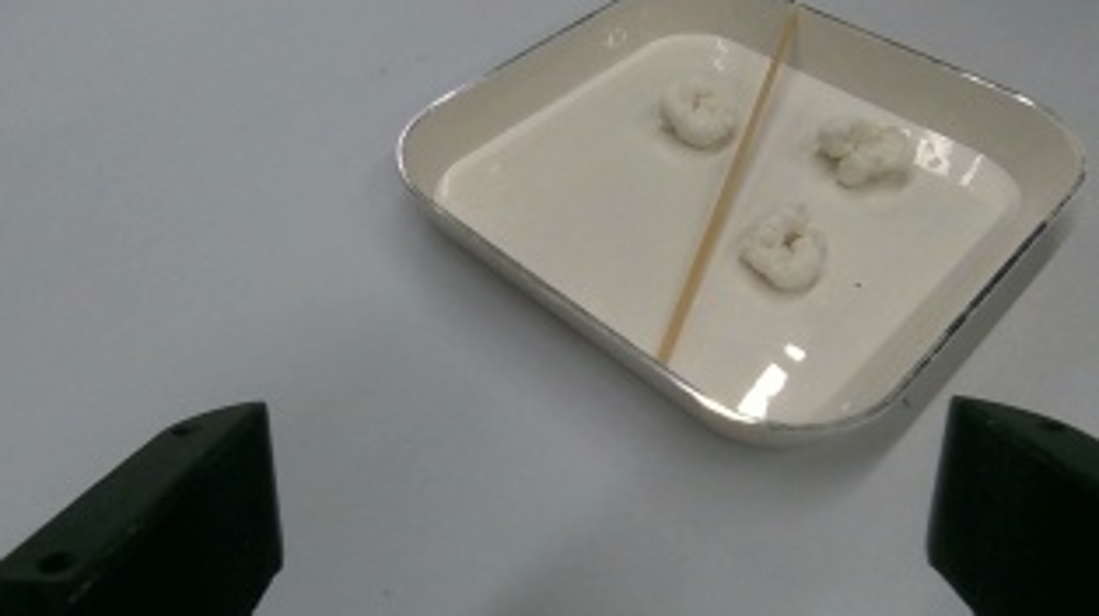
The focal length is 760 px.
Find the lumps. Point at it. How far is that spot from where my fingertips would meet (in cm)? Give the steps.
Where the fingertips would meet: at (590, 439), depth ≈ 11.4 cm
Lumps: at (789, 246), depth ≈ 20.0 cm
Ahead = object depth - fingertip depth = 20.0 - 11.4 = 8.6 cm
Right of the fingertips ≈ 6.0 cm
Down from the fingertips ≈ -4.5 cm
Total distance = √(ahead² + right² + down²) = √(8.6² + 6.0² + (-4.5)²) = 11.4 cm
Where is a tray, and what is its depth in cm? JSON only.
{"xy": [908, 379], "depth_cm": 16.2}
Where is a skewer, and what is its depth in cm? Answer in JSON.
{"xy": [729, 187], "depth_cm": 22.2}
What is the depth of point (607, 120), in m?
0.244
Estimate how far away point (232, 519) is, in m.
0.082
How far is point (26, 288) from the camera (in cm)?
21.1
